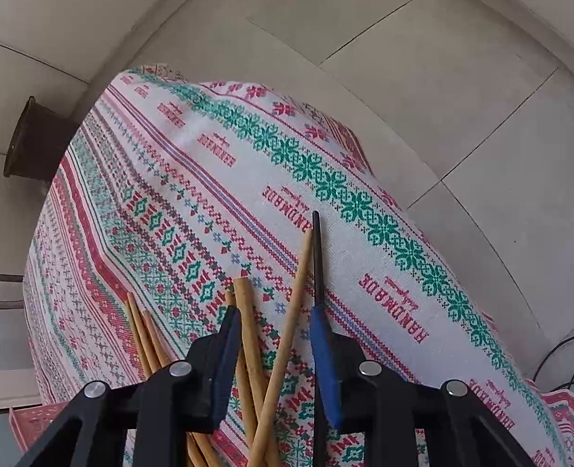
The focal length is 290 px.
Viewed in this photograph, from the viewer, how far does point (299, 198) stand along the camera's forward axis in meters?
0.150

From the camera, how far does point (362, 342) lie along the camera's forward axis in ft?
0.412

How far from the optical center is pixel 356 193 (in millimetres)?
141

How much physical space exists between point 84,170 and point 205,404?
0.308 meters

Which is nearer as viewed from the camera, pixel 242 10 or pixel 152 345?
pixel 152 345

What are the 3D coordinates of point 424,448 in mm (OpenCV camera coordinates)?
(67, 101, 97)

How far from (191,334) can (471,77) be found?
509 millimetres

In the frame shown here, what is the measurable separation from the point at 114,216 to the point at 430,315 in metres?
0.231

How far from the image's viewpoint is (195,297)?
0.172 metres

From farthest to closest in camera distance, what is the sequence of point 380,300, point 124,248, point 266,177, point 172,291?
point 124,248 → point 172,291 → point 266,177 → point 380,300

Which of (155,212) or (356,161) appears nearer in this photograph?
(356,161)

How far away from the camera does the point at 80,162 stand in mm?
272

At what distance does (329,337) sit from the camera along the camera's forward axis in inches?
3.82

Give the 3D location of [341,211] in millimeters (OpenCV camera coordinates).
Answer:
(27, -11, 140)

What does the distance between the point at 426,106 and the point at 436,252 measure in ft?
1.133

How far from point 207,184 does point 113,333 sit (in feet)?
0.514

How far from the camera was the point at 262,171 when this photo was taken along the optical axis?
6.40 inches

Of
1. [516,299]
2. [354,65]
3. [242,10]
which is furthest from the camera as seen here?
[242,10]

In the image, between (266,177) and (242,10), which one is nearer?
(266,177)

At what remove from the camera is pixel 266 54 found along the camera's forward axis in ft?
1.726

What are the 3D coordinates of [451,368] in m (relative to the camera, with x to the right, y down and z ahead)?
(0.074, 0.059, 0.104)

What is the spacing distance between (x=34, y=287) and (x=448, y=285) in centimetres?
52.1

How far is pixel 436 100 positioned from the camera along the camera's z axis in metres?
0.369
